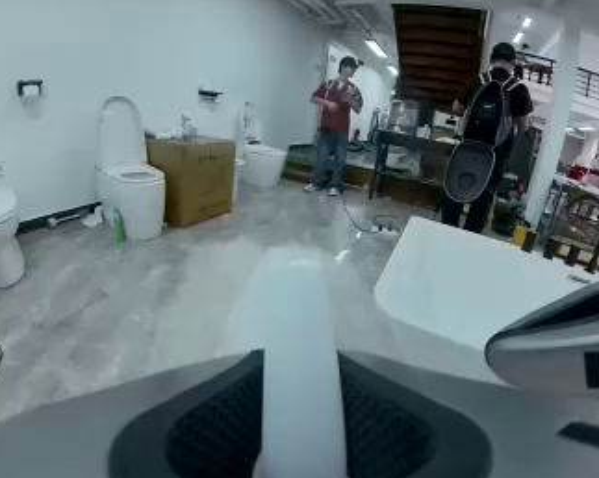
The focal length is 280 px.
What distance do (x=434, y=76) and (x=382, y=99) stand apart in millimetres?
2369

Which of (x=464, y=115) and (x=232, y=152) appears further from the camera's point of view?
(x=232, y=152)

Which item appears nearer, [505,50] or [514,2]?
[505,50]

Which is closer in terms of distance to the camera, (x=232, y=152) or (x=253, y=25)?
(x=232, y=152)

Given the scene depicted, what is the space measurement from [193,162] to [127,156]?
1.707 ft

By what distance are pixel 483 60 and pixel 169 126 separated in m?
4.30

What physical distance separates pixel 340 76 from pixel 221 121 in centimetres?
139.6

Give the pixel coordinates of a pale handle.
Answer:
[299, 377]

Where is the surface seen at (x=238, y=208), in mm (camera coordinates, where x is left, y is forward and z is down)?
(556, 2499, -276)

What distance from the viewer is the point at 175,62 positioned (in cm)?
212.8

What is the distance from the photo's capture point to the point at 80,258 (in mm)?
1441

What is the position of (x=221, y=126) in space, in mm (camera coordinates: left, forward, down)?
(866, 2903, -1245)

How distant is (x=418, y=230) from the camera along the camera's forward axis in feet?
3.48

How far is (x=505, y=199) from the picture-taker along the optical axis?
9.740ft

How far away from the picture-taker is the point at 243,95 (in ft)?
9.91

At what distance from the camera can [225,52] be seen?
8.395ft

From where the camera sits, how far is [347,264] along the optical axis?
5.970 ft

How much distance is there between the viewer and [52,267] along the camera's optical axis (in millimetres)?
1302
